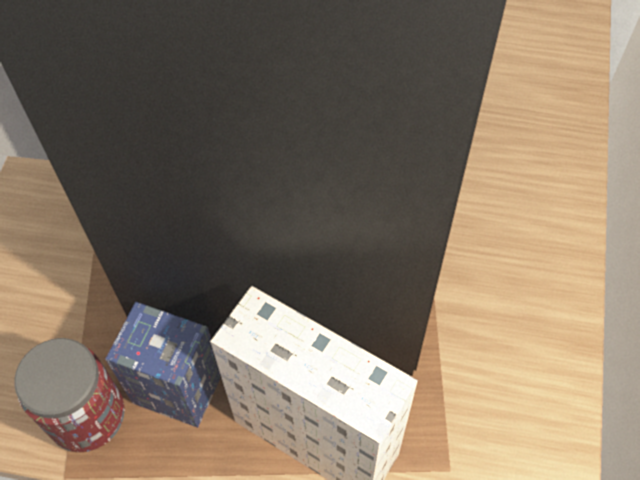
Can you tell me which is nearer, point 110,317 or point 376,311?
point 376,311

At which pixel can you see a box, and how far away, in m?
[312,390], 0.667 m

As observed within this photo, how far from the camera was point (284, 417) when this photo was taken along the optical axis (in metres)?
0.747

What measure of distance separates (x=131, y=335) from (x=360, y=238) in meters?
0.257

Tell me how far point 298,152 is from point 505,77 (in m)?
0.604

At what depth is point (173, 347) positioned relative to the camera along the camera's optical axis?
77.9cm

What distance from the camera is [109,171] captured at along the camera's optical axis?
0.623m

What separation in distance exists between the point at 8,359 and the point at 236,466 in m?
0.275

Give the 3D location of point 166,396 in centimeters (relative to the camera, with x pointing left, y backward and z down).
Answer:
(14.6, -80.9, 14.9)

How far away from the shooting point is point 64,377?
0.774 m

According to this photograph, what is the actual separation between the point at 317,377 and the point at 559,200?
1.521 feet

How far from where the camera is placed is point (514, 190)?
1.011m

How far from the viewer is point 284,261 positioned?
70.9cm

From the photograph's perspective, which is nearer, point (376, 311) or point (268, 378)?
point (268, 378)

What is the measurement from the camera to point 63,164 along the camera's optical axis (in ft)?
2.043

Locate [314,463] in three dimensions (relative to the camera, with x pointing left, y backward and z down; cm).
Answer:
(0.5, -81.9, 21.5)

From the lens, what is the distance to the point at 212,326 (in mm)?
850

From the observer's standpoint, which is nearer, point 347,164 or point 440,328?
point 347,164
